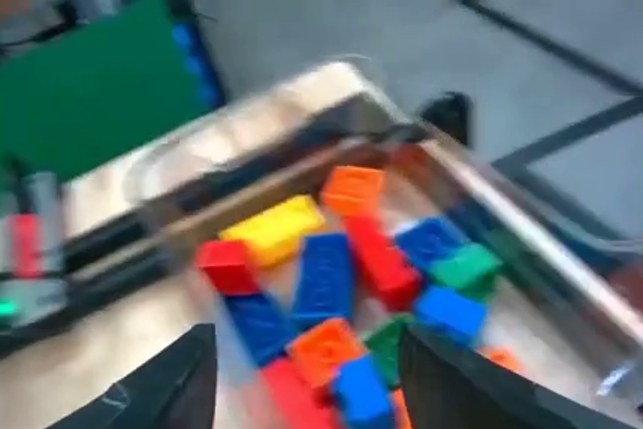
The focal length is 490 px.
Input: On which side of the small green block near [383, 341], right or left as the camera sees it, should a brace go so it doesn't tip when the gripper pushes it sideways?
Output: Right.
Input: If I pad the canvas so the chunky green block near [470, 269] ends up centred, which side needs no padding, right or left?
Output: Left.
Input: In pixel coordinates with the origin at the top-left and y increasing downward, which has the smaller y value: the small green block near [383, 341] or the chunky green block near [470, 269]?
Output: The chunky green block.
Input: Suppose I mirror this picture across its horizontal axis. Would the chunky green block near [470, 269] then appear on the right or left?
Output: Right.
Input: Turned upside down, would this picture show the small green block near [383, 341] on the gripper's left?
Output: Yes.
